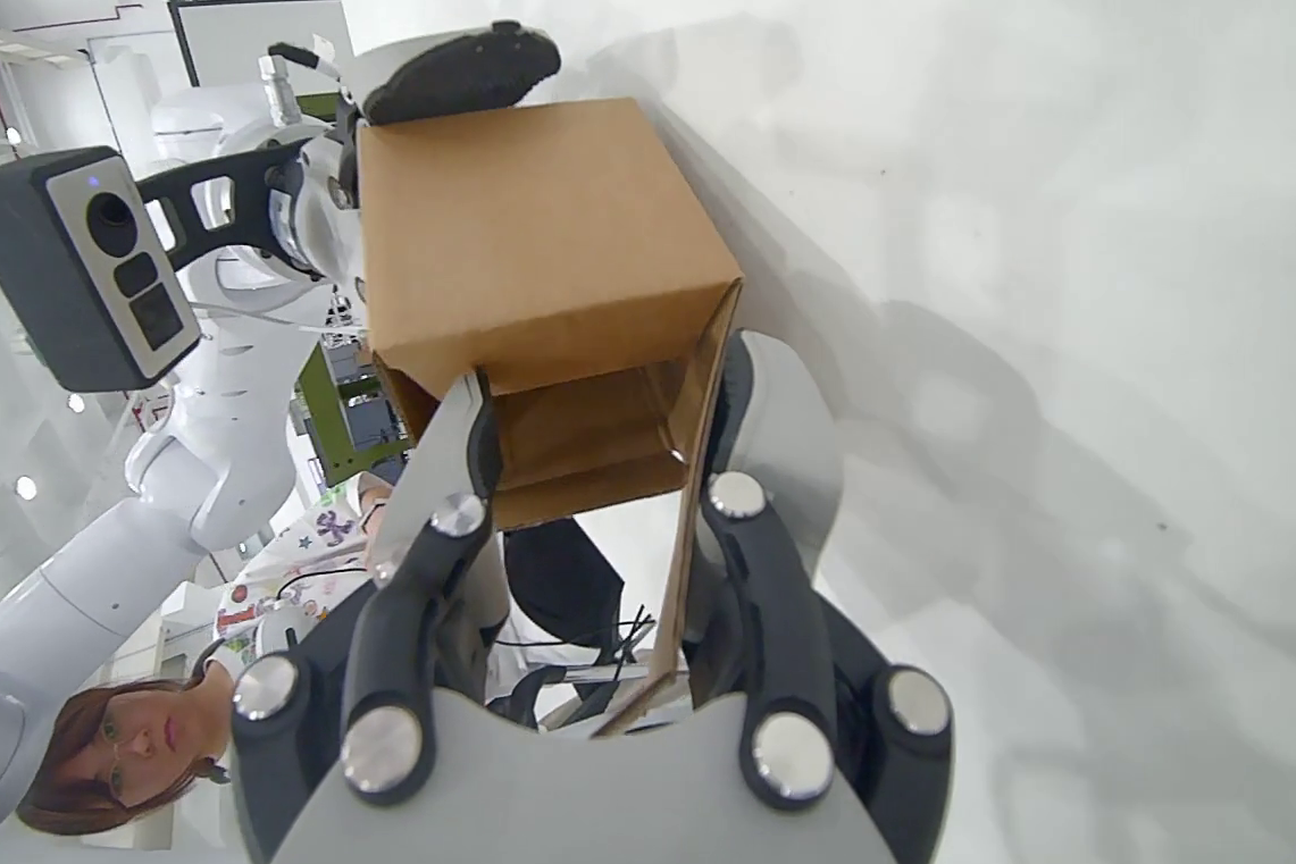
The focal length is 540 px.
Give your best guess for how wide the carton at [533, 234] is. Tell me briefly.
The width across the carton at [533, 234] works out to 8.1 cm.
please estimate depth for the carton at [533, 234]
Tell me briefly.
Measured from the camera, the carton at [533, 234] is 12.4 cm away.
How long is the carton at [533, 234] from one end to the other? Tell me briefly.
Physically, the carton at [533, 234] is about 11.6 cm in length.
